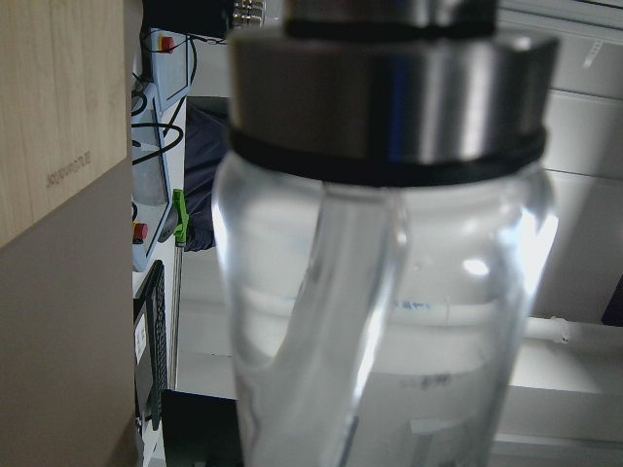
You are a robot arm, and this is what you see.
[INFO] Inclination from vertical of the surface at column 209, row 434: 1 degree
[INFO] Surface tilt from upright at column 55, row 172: 90 degrees
